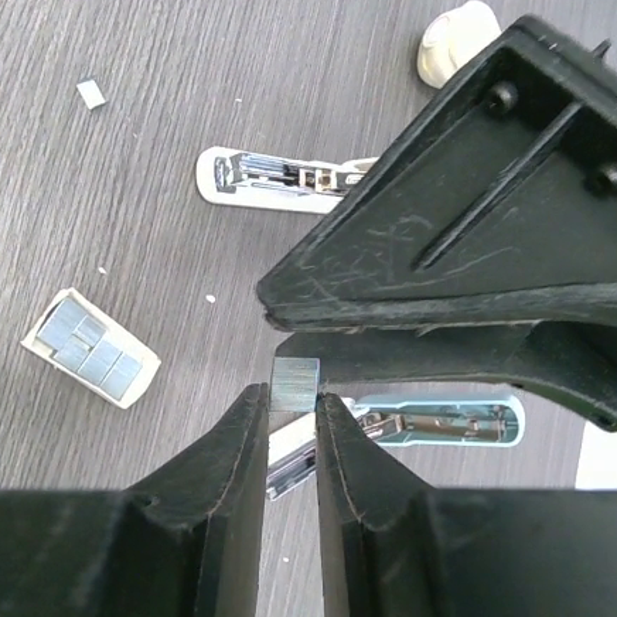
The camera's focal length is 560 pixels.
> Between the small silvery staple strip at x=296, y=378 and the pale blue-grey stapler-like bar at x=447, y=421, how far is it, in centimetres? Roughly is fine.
20 centimeters
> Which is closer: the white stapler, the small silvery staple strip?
the small silvery staple strip
